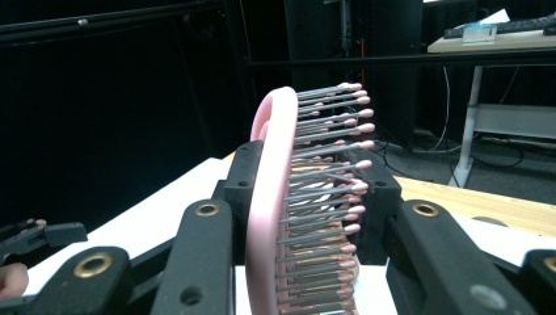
What's the camera depth reading for the surface at (489, 141)? Use centimetres. Roughly is fine. -> 182 centimetres
Along the viewing direction, how far away is the surface at (83, 238)? Use centimetres. Roughly is fine. -> 33 centimetres
What distance is the surface at (79, 259) from the camera at? Use centimetres. Roughly is fine. -> 6 centimetres
